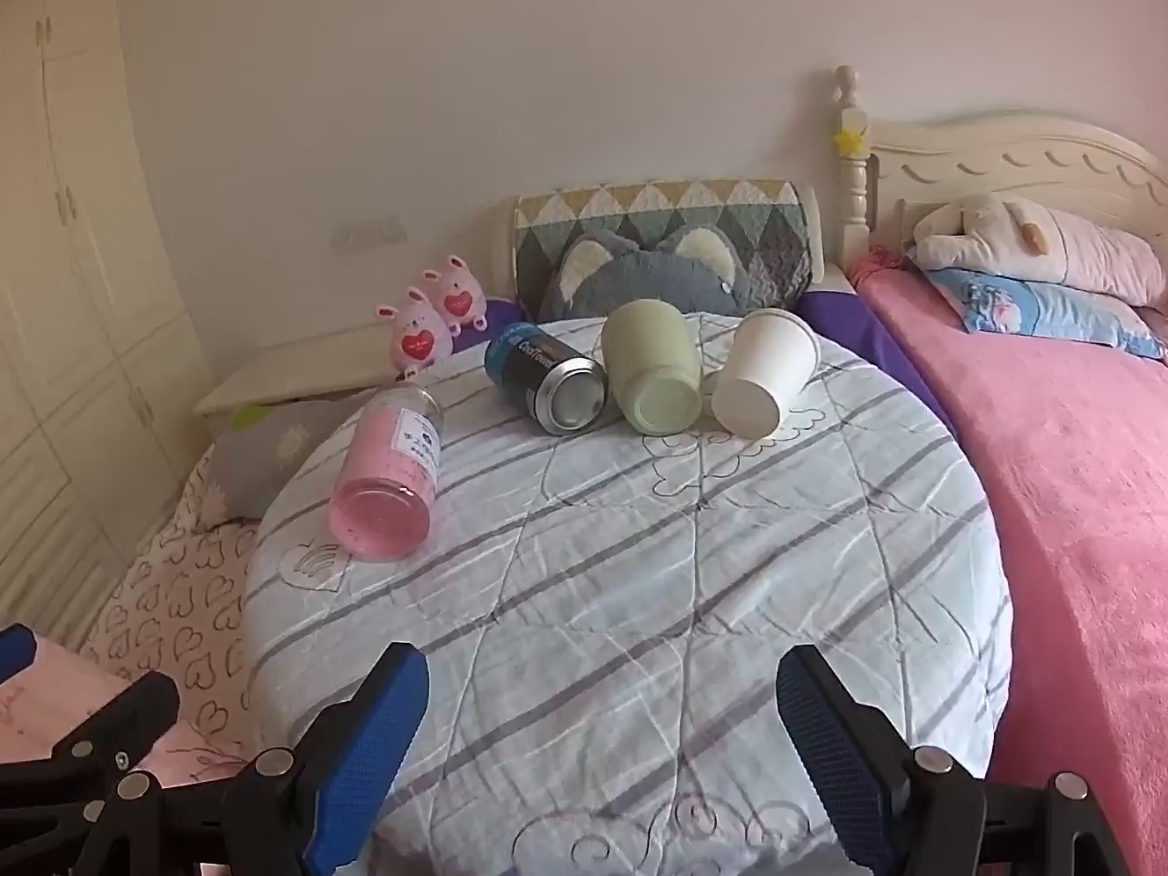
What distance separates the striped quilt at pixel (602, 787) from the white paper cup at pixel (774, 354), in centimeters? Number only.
30.7
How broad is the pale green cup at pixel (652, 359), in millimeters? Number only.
70
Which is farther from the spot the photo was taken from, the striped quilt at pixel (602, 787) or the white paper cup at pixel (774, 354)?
white paper cup
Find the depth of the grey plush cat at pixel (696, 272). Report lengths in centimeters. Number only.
98.4
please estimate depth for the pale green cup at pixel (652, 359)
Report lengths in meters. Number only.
0.377
